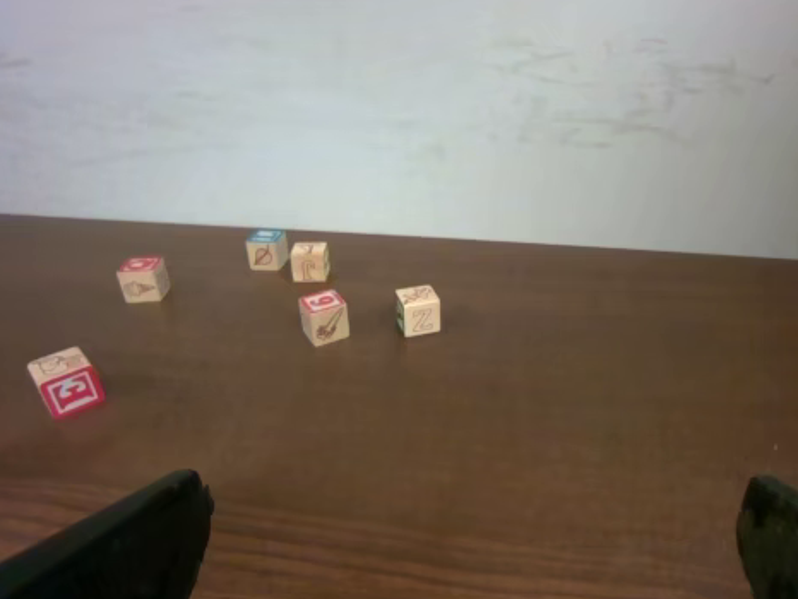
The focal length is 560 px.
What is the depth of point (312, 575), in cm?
26.8
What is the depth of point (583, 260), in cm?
59.2
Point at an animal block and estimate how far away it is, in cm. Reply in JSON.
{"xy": [267, 249], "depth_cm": 54.3}
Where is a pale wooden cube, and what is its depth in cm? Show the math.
Location: (416, 300)
Edge pixels: (417, 286), (420, 334)
Size in the image = √((420 − 417)² + (334 − 286)²) = 48 px
Physical size ≈ 3.9 cm
Distance = focal length × physical size ÷ size in the image = 560 × 3.9 ÷ 48 = 45.5 cm
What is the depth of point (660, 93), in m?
0.538
